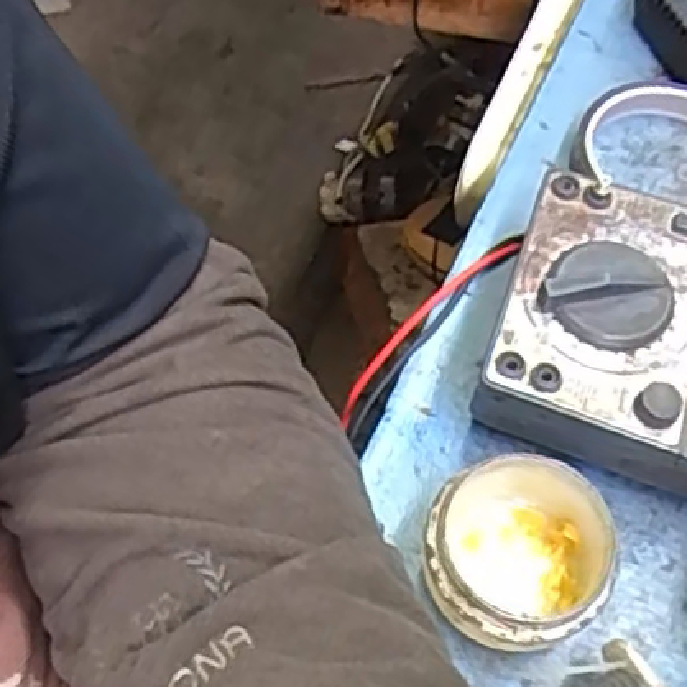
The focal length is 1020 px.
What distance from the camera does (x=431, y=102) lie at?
162.5 centimetres

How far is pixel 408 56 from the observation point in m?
1.647

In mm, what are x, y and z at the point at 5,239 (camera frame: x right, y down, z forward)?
(-88, -27, 275)

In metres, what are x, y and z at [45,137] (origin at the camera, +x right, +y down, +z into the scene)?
(-0.078, -0.054, 0.274)

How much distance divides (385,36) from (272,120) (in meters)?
0.242

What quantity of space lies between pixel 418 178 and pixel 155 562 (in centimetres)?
125.6

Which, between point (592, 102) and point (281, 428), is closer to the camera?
point (281, 428)

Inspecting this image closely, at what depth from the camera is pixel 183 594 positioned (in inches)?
11.15

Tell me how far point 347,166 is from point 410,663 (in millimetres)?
1224

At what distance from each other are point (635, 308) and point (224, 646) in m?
0.196

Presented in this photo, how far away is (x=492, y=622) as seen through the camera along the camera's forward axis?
1.046 feet

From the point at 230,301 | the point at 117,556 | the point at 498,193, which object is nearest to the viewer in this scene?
the point at 117,556

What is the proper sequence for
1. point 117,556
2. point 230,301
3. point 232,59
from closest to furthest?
point 117,556, point 230,301, point 232,59

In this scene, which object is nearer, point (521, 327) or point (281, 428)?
point (281, 428)

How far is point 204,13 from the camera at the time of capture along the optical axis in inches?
67.97

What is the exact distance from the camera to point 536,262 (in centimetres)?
38.5

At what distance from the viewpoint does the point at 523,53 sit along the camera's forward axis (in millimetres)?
550

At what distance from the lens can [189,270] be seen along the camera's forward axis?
32.6cm

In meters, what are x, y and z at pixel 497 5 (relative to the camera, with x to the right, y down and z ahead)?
(0.116, -0.253, 0.774)

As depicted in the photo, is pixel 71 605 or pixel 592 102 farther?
pixel 592 102

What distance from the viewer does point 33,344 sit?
0.979ft

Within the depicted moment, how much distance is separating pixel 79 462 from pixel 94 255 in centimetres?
6.2

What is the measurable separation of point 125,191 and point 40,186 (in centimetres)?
3.2
